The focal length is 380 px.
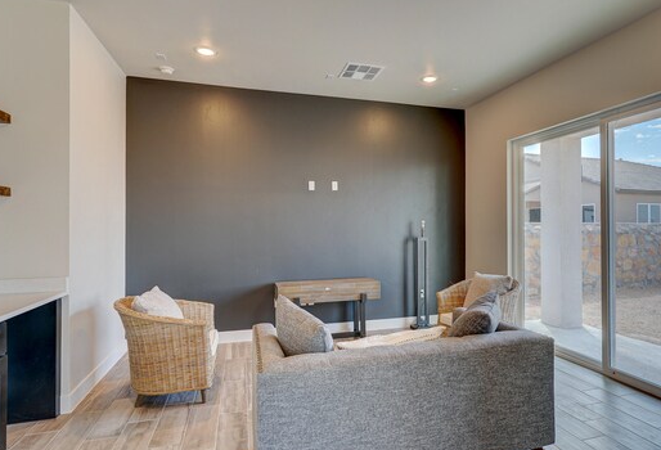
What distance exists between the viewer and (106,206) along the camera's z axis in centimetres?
362

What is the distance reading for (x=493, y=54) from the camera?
11.4 feet

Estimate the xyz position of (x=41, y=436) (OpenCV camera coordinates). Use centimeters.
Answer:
(-183, 134, 254)

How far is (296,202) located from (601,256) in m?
3.18

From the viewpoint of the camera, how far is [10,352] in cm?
267

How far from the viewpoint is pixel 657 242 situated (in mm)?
2944

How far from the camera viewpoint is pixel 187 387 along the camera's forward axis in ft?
9.31

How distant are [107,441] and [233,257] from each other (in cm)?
223

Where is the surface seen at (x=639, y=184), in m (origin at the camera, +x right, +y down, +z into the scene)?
(2.57, -0.34, 3.00)

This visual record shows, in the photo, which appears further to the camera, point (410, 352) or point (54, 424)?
point (54, 424)

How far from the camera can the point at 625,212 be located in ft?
10.1

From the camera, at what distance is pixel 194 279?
4.35 meters

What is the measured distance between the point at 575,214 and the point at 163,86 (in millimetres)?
4517

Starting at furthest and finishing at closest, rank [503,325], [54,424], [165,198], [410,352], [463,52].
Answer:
[165,198] > [463,52] > [54,424] > [503,325] > [410,352]

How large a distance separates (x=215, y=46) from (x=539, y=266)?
3.96 m

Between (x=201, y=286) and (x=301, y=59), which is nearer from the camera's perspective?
(x=301, y=59)

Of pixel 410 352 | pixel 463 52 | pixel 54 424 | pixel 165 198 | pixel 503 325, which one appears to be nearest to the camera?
pixel 410 352

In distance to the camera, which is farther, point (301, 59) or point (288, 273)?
point (288, 273)

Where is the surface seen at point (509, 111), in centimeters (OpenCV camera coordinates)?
(207, -131, 427)

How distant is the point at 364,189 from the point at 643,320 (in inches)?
121

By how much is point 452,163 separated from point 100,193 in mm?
4071

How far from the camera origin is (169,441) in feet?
7.95

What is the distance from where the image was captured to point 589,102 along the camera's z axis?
3.25 m
